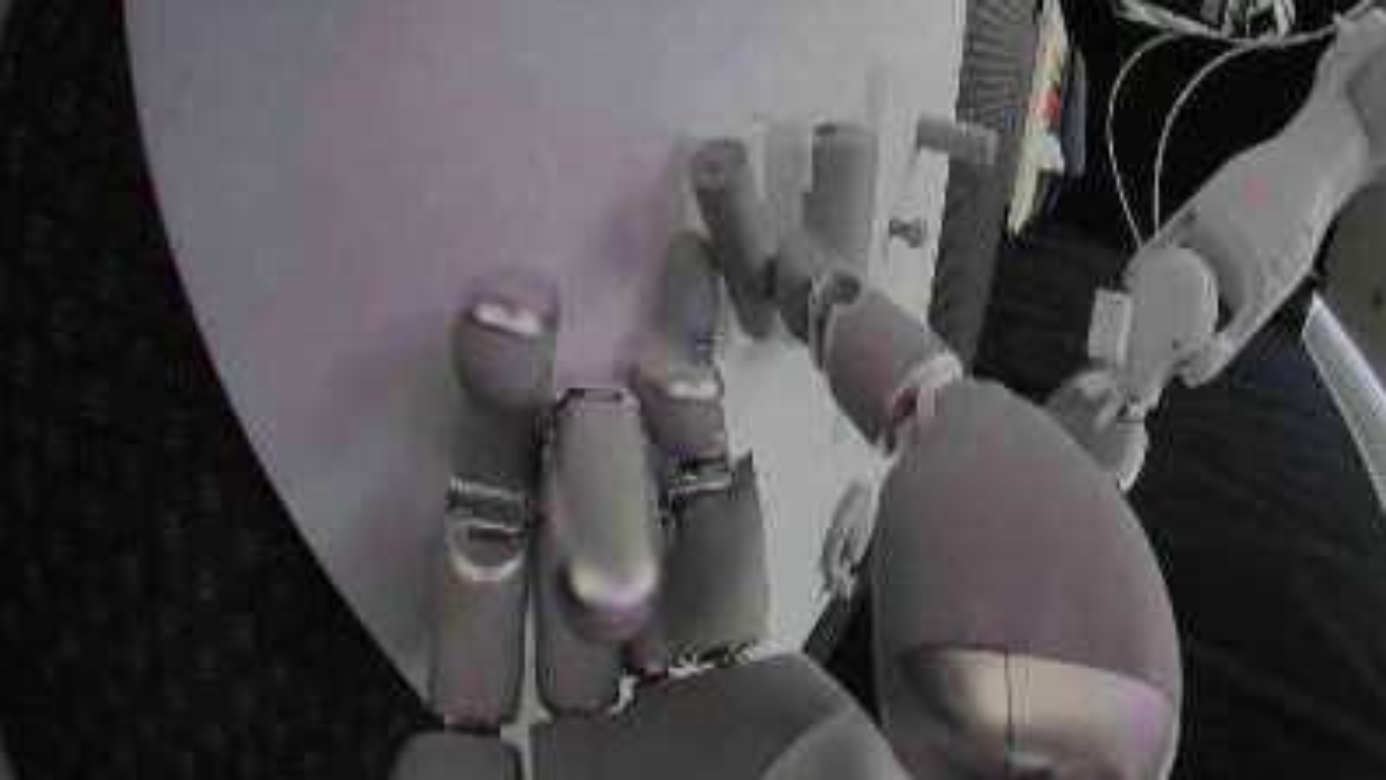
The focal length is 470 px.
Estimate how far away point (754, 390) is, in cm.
18.2
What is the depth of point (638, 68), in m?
0.099
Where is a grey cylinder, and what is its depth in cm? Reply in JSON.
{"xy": [841, 159], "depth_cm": 13.8}
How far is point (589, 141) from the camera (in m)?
0.095
